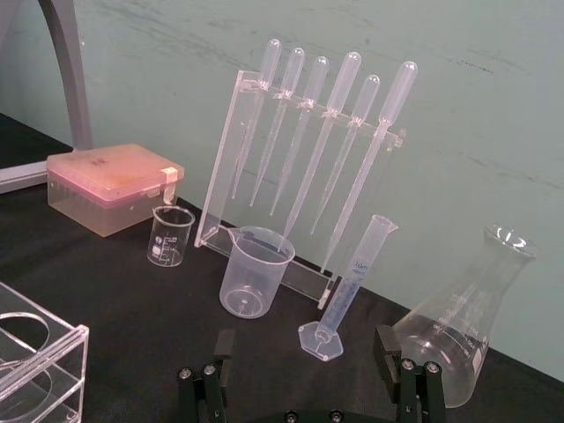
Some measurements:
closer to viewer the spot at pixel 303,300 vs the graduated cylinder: the graduated cylinder
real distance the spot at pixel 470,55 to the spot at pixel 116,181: 520 millimeters
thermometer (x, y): no thermometer in view
